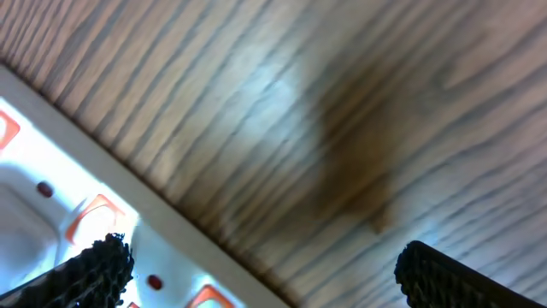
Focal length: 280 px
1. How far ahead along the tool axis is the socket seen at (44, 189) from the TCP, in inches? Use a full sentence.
For the fingertips to be even with the socket seen at (44, 189), the arm must advance 0.7 inches.
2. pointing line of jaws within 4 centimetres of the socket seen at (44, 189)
Nope
